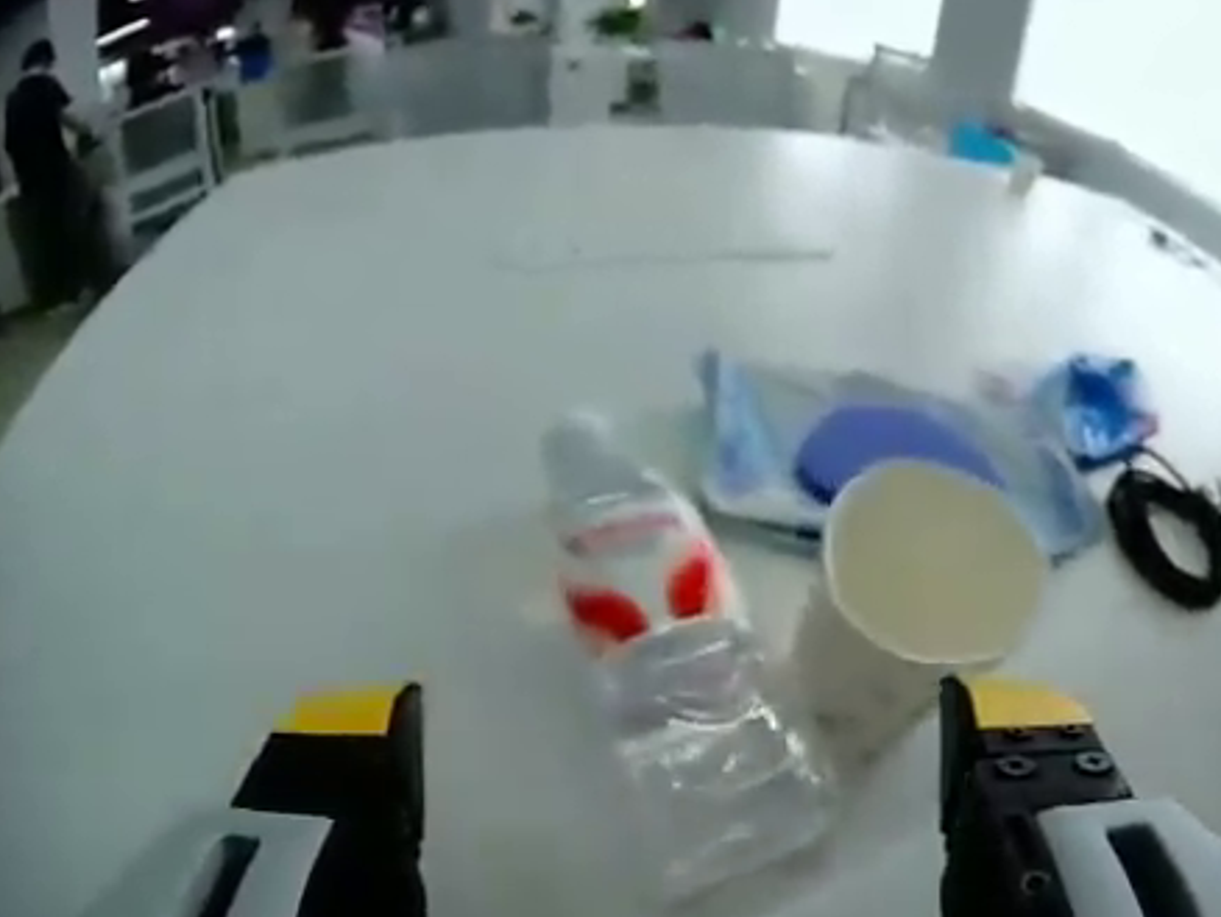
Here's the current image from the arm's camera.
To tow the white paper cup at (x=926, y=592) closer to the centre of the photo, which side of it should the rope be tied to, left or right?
left
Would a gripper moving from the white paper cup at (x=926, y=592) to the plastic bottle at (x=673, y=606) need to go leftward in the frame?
yes
